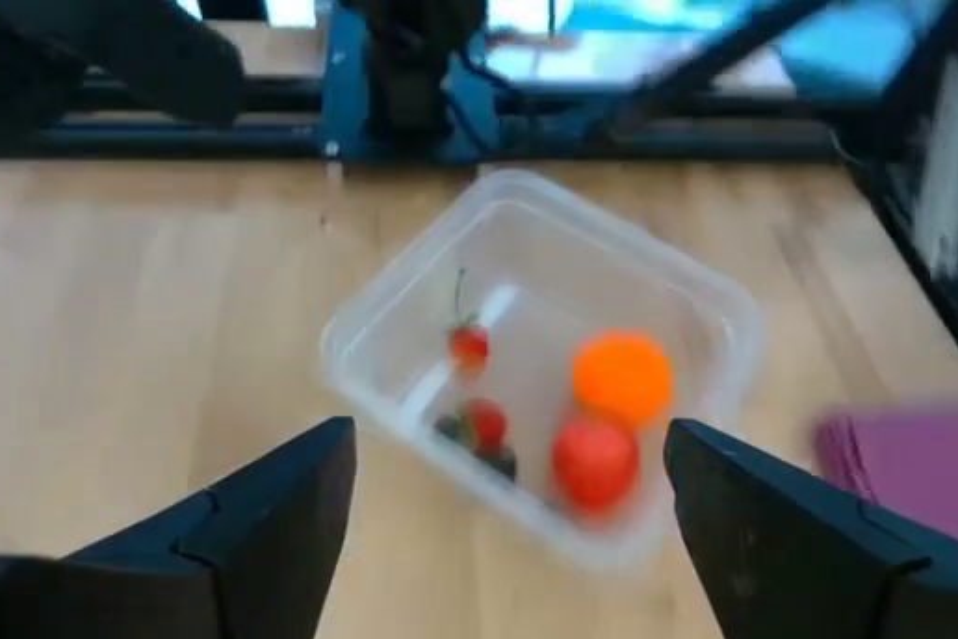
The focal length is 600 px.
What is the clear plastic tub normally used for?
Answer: Storing food or small items
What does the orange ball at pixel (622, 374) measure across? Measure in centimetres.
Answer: ~5.0 centimeters.
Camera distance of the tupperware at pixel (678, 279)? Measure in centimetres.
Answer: ~30.8 centimeters.
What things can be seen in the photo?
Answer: Plastic container, round orange item, red items, dark berry-like items, purple item, wooden table, black gripper fingers
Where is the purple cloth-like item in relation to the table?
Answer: The purple item is on the right side of the table.
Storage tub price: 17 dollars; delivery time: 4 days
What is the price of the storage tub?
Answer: 17 dollars
